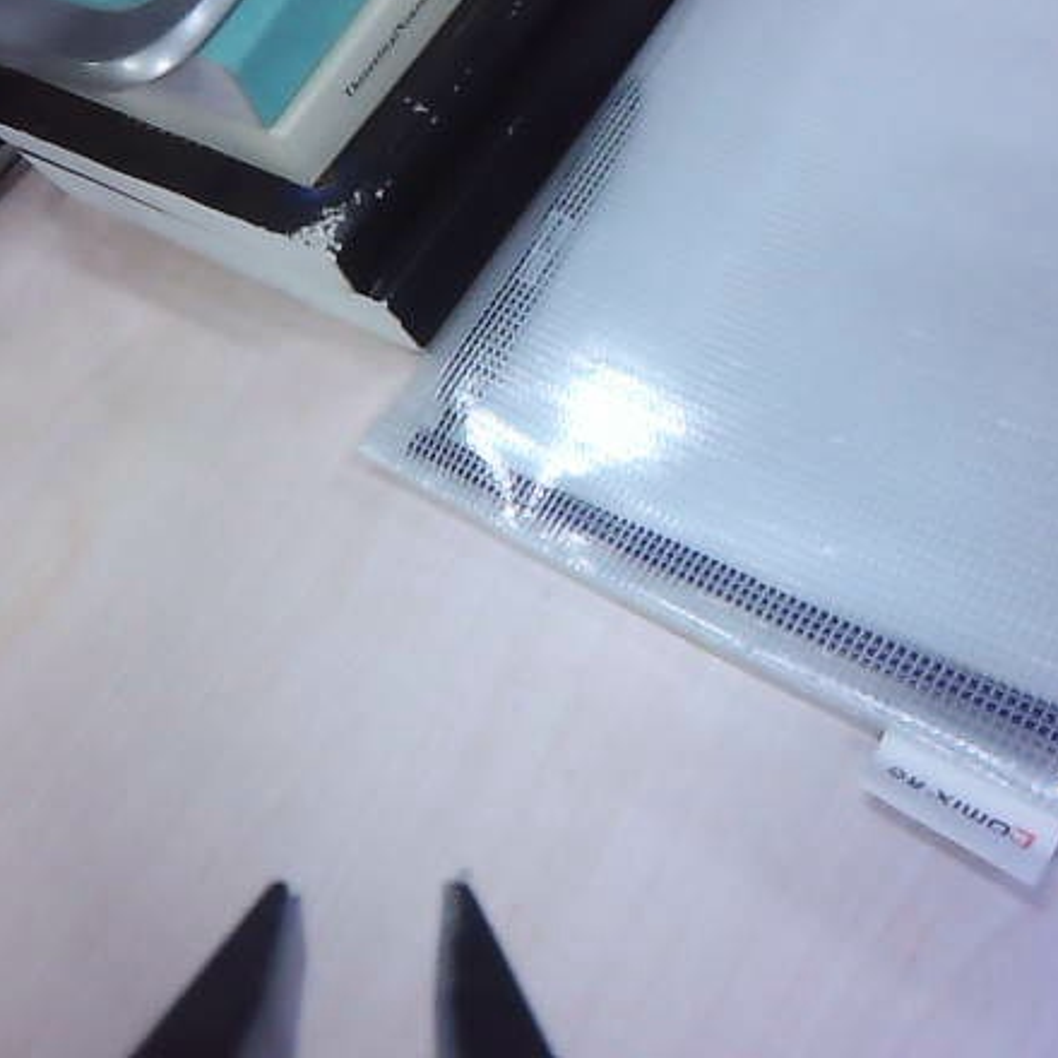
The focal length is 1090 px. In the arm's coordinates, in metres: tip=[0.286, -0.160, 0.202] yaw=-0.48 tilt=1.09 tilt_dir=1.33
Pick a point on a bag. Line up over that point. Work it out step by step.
Bag: pixel (886, 359)
Going straight down, the gripper lands at: (769, 1052)
Error right in the picture ≈ 0.052 m
Error up in the picture ≈ 0.166 m
Picture right, in the arm's axes = (cos(yaw), sin(yaw)) = (cos(-0.48), sin(-0.48)) = (0.887, -0.462)
Picture up, in the arm's axes = (-sin(yaw), cos(yaw)) = (0.462, 0.887)
Move = error right × picture right + error up × picture up = 0.052 × (0.887, -0.462) + 0.166 × (0.462, 0.887) = (0.123, 0.123) m
New position = tip + move = (0.286, -0.160) + (0.123, 0.123) = (0.409, -0.037) m
Length of the move = √(0.123² + 0.123²) = 0.174 m
Lined up to begin with (within 0.02 m)? 0.174 ≥ 0.02, so no
